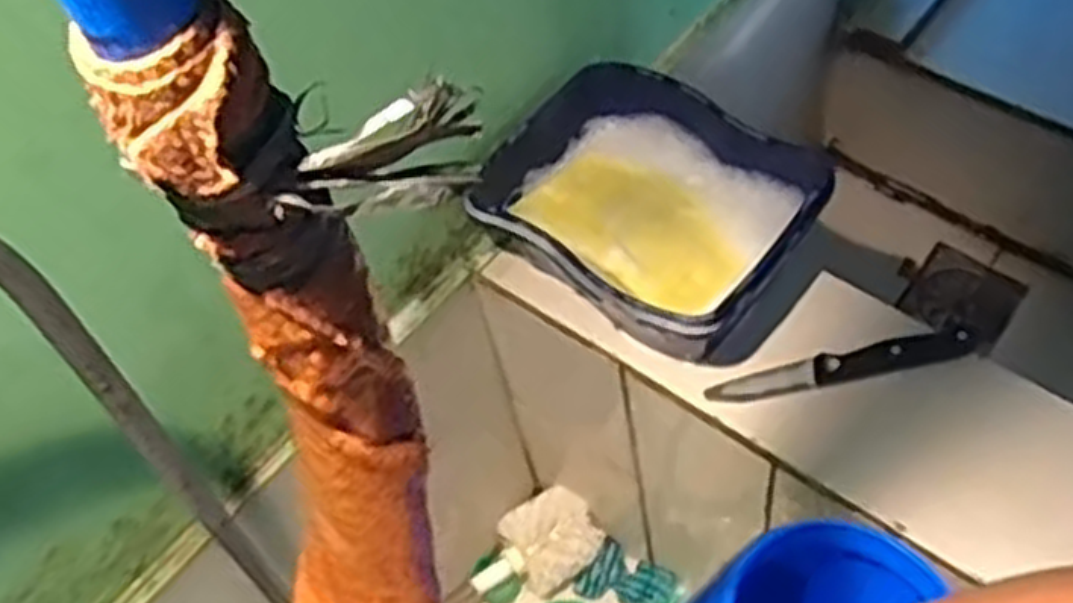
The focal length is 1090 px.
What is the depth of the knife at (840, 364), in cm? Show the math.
Edge pixels: (705, 394), (977, 338)
True size parallel to the image plane ~ 17.5 cm
Size in the image = sqrt((977 - 705)**2 + (394 - 338)**2) = 278 px
Distance from the camera = focal length * true size / size in the image = 1090 * 17.5 / 278 = 68.6 cm
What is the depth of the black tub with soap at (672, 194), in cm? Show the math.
Edge pixels: (533, 111), (773, 278)
True size parallel to the image plane ~ 19.4 cm
Size in the image = sqrt((773 - 533)**2 + (278 - 111)**2) = 292 px
Distance from the camera = focal length * true size / size in the image = 1090 * 19.4 / 292 = 72.4 cm
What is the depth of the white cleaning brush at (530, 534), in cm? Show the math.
Edge pixels: (478, 593), (583, 498)
True size parallel to the image plane ~ 12.4 cm
Size in the image = sqrt((583 - 478)**2 + (593 - 498)**2) = 142 px
Distance from the camera = focal length * true size / size in the image = 1090 * 12.4 / 142 = 95.2 cm
